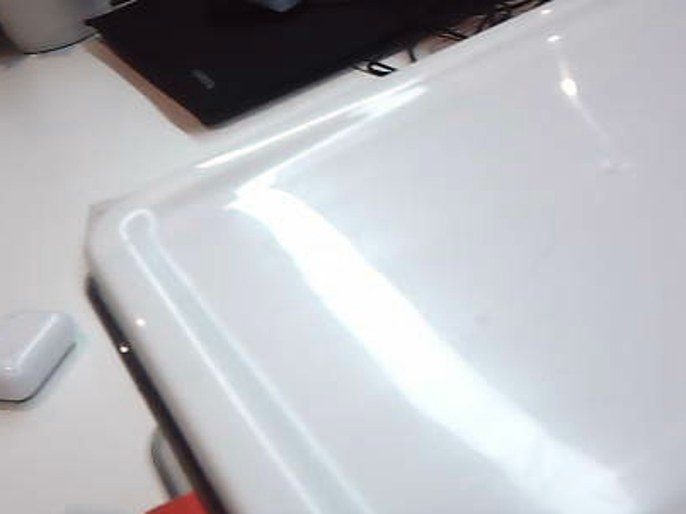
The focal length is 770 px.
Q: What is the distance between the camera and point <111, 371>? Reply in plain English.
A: I'd say 37.0 cm.
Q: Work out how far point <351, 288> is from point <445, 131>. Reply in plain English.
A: Close to 4.9 cm.
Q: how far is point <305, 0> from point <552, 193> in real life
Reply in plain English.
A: roughly 62.1 cm
